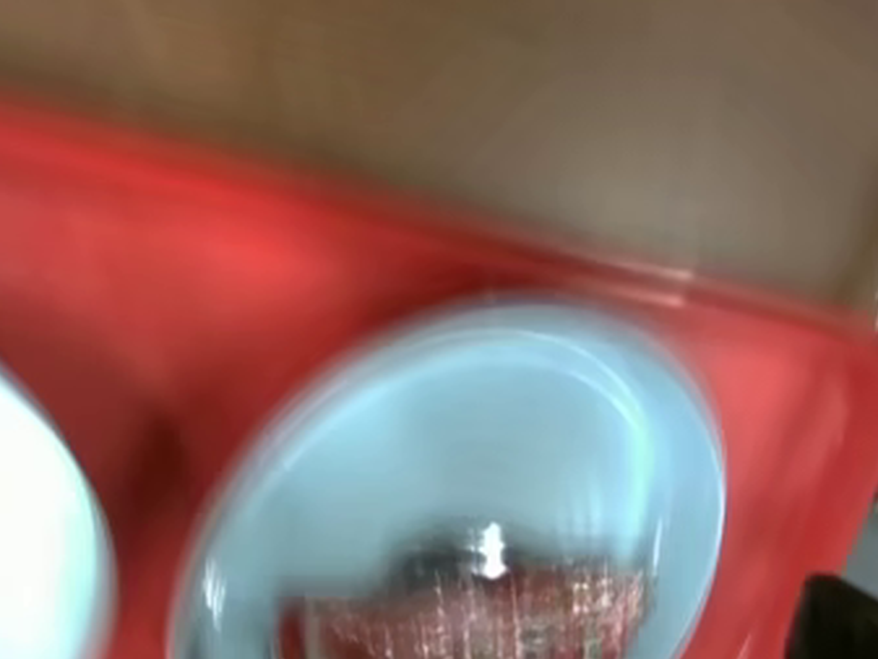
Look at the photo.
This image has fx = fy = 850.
Measured sideways from the fingers, the position of the red snack wrapper at 431,655 is 14 mm right.
To line up on the red snack wrapper at 431,655, the camera view shows the gripper should go down.
The fingertips would come level with the red snack wrapper at 431,655 after a forward move of 117 mm.
